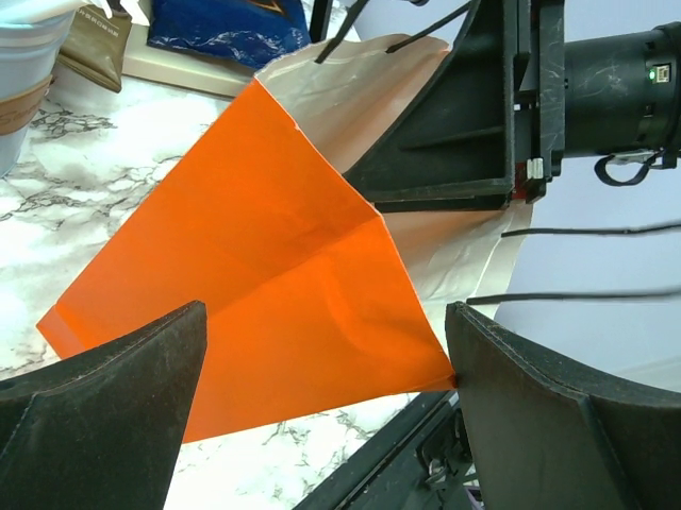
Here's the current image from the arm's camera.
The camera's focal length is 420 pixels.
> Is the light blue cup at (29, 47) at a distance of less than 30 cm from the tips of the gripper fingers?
Yes
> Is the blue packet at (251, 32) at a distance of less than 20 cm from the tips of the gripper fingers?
No
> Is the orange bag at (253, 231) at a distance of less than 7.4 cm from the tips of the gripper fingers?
Yes
